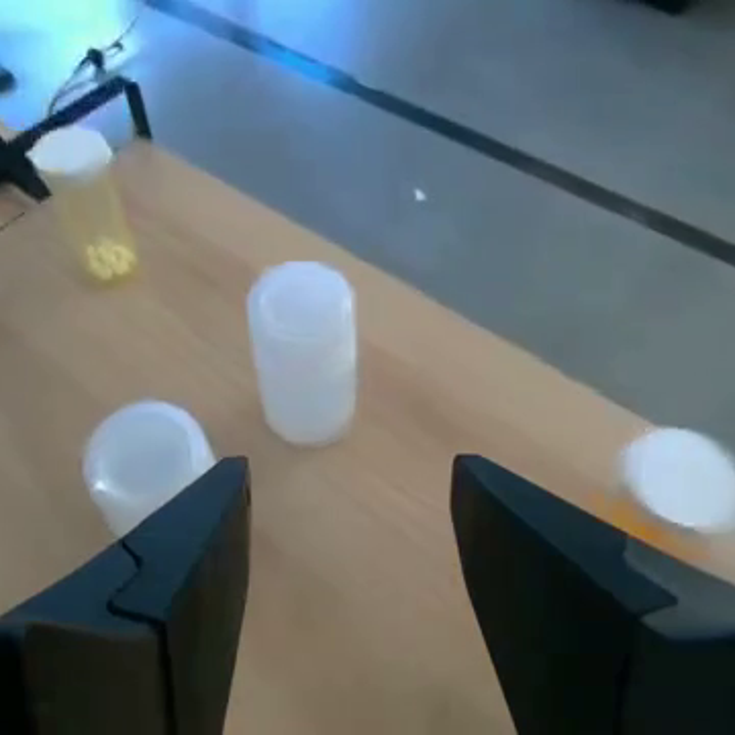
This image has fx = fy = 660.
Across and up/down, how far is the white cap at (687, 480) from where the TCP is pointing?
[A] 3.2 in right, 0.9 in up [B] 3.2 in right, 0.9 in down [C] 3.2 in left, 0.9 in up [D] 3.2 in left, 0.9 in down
B
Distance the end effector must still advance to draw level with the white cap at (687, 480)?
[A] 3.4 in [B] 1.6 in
B
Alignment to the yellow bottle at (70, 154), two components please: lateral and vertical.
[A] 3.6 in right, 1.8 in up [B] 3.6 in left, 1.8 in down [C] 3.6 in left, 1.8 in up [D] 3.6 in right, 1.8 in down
C
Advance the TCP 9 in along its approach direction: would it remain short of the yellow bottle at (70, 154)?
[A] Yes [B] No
B
